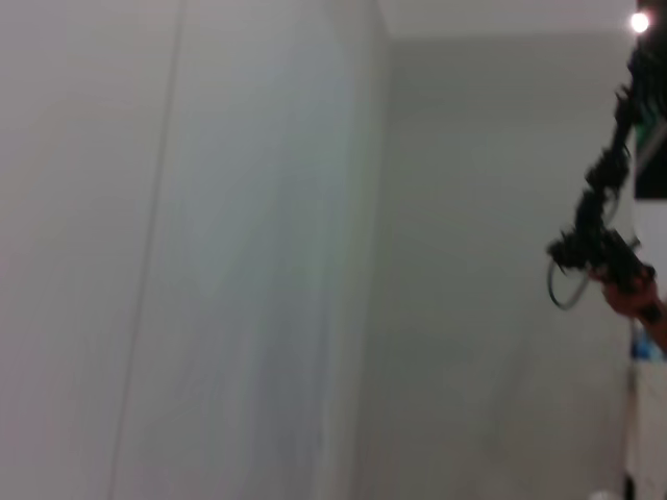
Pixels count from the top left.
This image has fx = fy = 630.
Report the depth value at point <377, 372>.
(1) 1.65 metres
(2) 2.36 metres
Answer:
1
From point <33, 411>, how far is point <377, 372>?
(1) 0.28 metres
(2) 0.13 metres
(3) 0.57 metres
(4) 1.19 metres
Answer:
4
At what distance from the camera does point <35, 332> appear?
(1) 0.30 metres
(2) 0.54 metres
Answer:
2
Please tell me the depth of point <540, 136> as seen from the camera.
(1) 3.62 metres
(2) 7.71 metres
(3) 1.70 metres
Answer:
3
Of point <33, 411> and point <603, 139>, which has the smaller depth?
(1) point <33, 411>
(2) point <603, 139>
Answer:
1
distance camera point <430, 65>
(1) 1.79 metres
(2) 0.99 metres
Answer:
1
